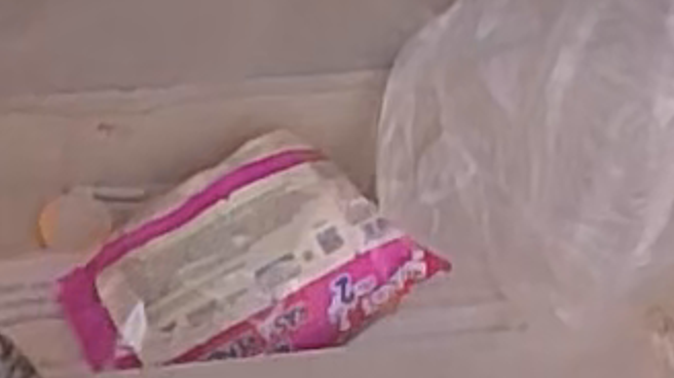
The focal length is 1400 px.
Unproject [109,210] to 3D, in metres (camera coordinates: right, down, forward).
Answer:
(-0.123, 0.012, 0.761)

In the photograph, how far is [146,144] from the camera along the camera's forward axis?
732 millimetres

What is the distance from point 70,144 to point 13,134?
3.0 cm

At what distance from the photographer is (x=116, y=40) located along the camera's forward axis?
2.365ft

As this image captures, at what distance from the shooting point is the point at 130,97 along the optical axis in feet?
2.333

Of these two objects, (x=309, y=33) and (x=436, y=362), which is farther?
(x=309, y=33)

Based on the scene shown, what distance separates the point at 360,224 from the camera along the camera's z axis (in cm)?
68.3

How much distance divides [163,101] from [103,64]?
3.5 cm

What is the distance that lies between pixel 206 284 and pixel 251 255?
2.5 cm

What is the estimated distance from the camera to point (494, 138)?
0.694 m

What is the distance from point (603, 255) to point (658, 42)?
112 millimetres

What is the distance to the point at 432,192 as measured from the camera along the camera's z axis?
674mm

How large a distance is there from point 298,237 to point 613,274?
17.0cm

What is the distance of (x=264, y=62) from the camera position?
71.9cm

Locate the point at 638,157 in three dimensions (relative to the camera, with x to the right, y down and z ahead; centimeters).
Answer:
(15.4, -1.6, 72.2)

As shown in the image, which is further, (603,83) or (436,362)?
(603,83)

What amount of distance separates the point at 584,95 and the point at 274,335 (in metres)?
0.201

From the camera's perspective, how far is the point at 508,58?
27.35 inches

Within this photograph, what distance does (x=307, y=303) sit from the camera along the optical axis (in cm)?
67.1

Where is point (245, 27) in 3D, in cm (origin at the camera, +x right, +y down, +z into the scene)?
(-4.7, -8.3, 72.6)
